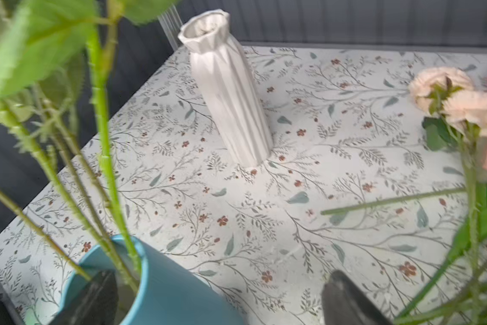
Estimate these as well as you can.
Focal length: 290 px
Input: If your eyes travel down the frame, which of the white ribbed vase at 229,94 or the blue vase at 180,316 is the final one they meet?
Output: the blue vase
Input: Suppose the image is rotated 180 degrees. Which of the white ribbed vase at 229,94 or the blue vase at 180,316 would end up nearer the bottom edge?
Output: the white ribbed vase
